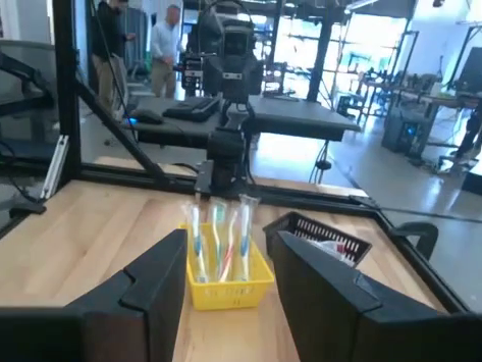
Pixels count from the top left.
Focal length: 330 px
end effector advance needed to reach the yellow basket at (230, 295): 10.4 in
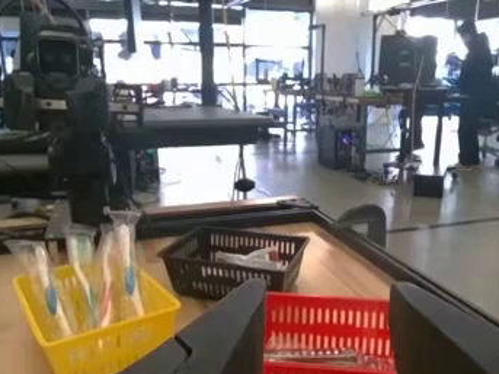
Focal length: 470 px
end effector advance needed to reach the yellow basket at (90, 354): 8.6 in
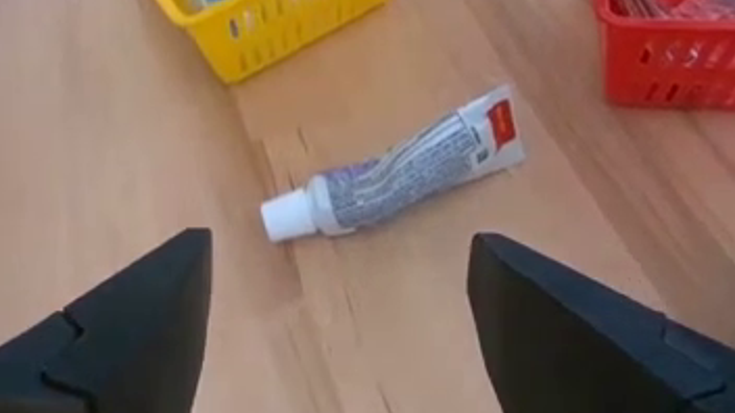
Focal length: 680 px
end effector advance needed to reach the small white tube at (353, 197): 4.9 in
